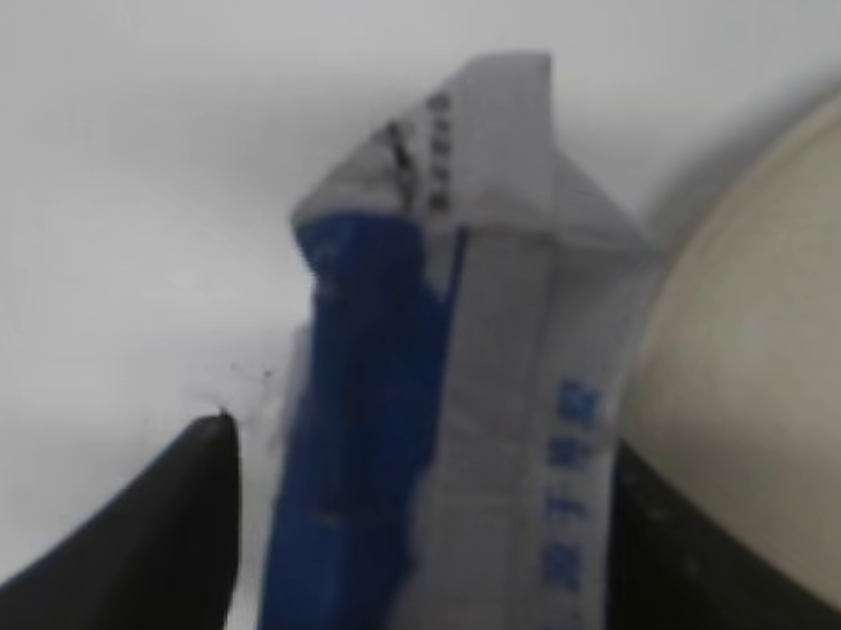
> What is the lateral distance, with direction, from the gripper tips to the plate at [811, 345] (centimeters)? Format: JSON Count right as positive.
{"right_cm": 8}
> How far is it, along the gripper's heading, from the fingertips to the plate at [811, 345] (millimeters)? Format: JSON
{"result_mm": 48}
